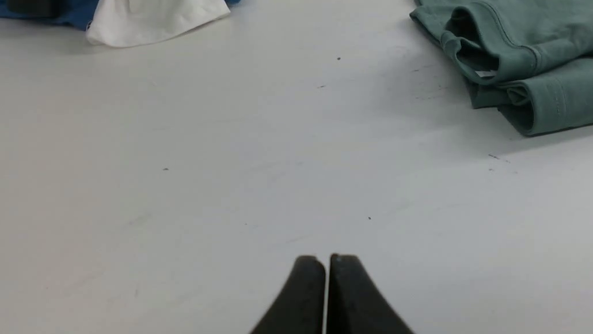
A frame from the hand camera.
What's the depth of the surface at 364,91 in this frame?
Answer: It's 40.5 cm away.
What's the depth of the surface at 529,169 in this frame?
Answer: It's 31.6 cm away.
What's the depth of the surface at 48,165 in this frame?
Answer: It's 37.7 cm away.
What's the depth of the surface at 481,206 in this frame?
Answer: It's 29.7 cm away.
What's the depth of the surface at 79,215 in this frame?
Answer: It's 33.2 cm away.
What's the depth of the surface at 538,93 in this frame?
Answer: It's 32.1 cm away.
